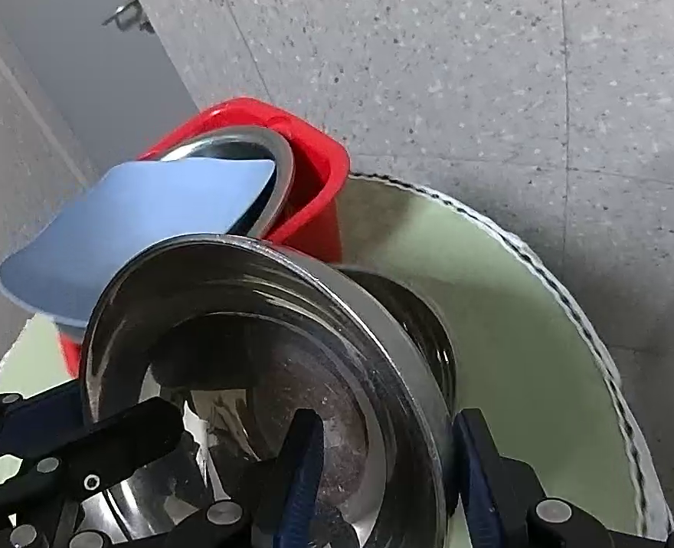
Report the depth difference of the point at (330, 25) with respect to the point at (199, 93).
-249 mm

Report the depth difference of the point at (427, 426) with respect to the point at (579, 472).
-74 mm

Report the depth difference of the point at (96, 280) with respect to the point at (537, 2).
-257 mm

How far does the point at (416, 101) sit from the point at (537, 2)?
274 mm

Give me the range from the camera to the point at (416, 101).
744 mm

